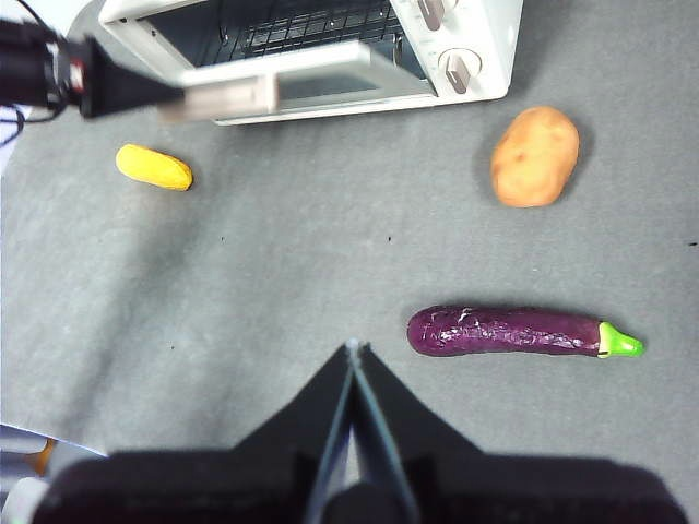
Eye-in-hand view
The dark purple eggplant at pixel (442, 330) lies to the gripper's right.
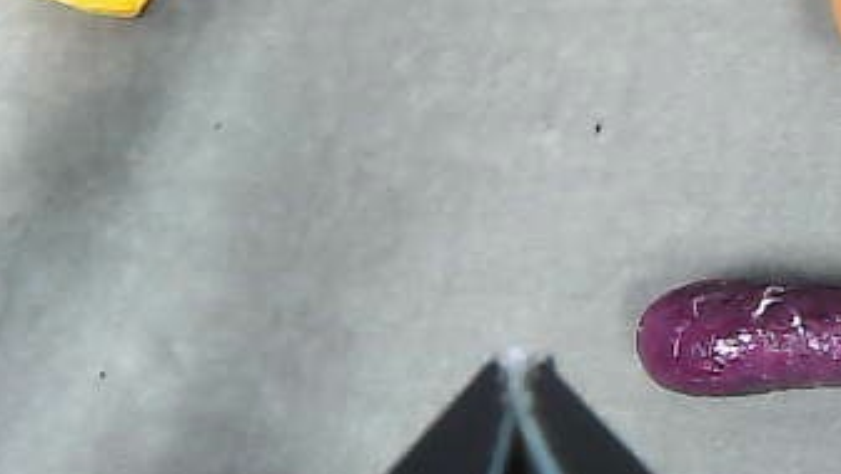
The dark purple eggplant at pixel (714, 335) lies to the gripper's right.
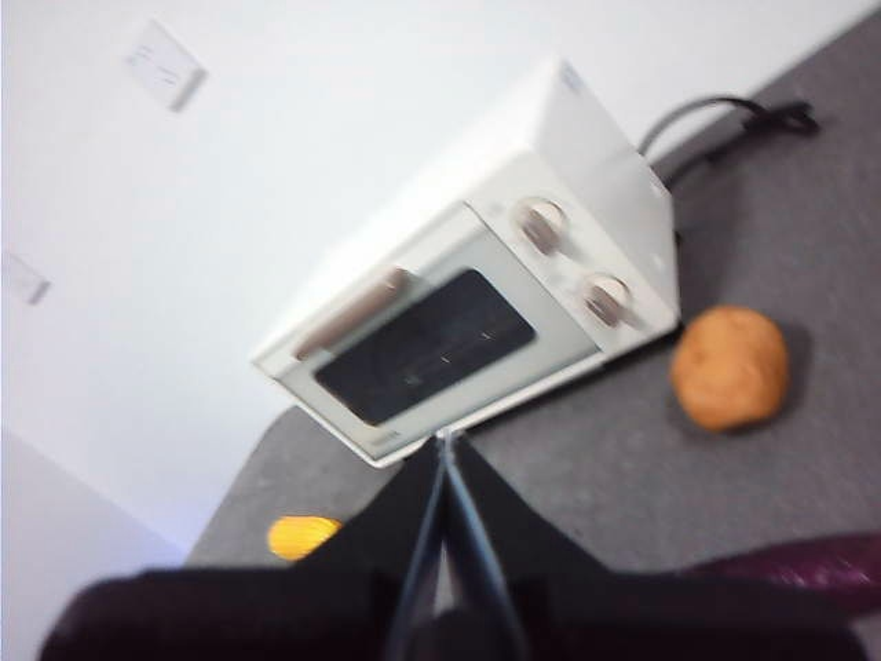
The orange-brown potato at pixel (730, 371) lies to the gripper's right.
